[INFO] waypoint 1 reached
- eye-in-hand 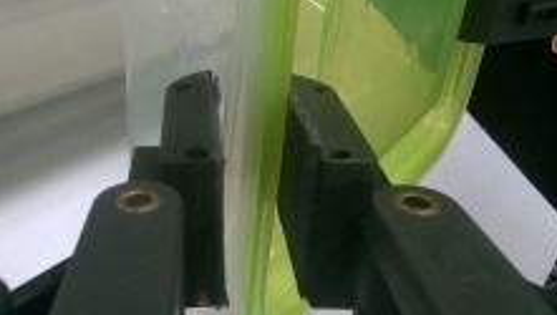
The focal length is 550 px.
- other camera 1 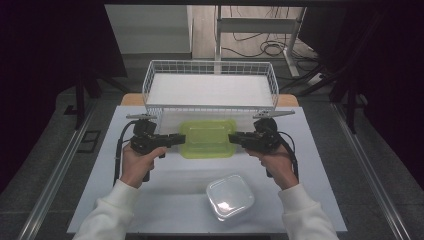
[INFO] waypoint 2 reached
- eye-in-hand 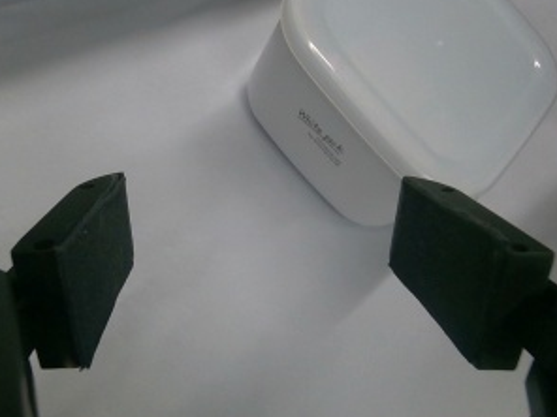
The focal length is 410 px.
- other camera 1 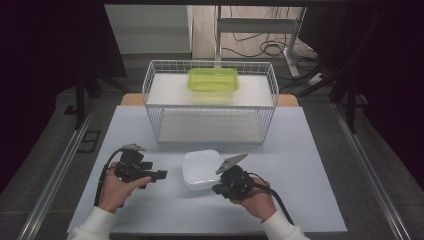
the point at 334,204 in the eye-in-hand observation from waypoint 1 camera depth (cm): 9
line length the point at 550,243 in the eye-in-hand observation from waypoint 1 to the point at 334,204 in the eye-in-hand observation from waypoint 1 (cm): 51
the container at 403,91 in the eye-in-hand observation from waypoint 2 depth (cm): 16
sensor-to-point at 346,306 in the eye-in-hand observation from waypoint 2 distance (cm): 20
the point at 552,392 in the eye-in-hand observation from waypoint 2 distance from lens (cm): 7
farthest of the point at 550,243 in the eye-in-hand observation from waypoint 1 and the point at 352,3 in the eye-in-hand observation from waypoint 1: point at 550,243 in the eye-in-hand observation from waypoint 1
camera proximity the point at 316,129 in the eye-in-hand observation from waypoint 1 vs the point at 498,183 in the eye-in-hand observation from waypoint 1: point at 316,129 in the eye-in-hand observation from waypoint 1
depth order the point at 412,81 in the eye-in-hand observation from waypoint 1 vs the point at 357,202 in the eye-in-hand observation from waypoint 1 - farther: point at 412,81 in the eye-in-hand observation from waypoint 1
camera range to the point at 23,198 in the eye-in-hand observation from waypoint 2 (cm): 15
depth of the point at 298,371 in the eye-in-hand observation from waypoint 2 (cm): 18
